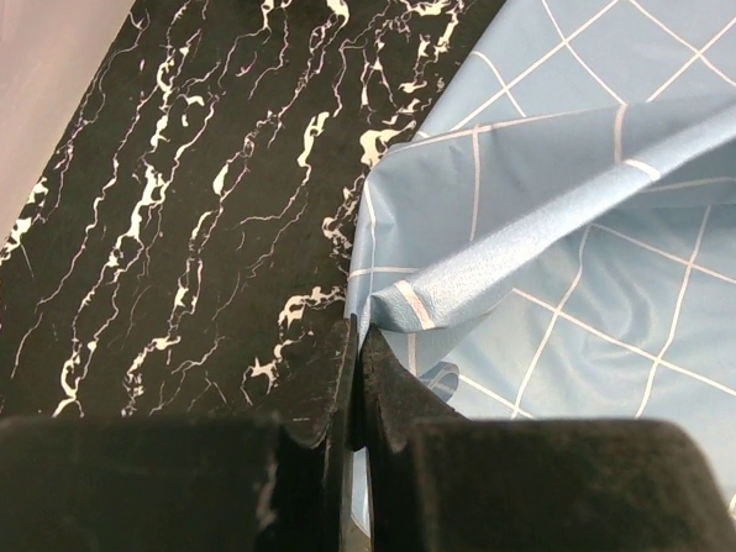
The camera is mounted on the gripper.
**Question:** When you look at this picture and think about how far things are from the camera, which would you say is nearer, the point at (730, 500) or the point at (711, 92)?
A. the point at (711, 92)
B. the point at (730, 500)
**Answer:** B

**Question:** Distance, the point at (711, 92) to the point at (305, 187)?
A. 0.344 meters
B. 0.499 meters
**Answer:** A

**Question:** Give the depth of the point at (219, 394) relative to the camera.
A. 0.367 meters
B. 0.216 meters
**Answer:** A

**Question:** depth of the point at (305, 187)
A. 0.395 meters
B. 0.207 meters
**Answer:** A

**Question:** Can you estimate how far the point at (187, 213) is from the point at (730, 500)?
A. 0.458 meters
B. 0.256 meters
C. 0.817 meters
D. 1.460 meters
**Answer:** A

**Question:** depth from camera for the point at (731, 404)
A. 0.769 meters
B. 0.350 meters
C. 1.692 meters
**Answer:** B

**Question:** How far away from the viewer does the point at (161, 253) sit?
A. 0.389 meters
B. 0.792 meters
**Answer:** A

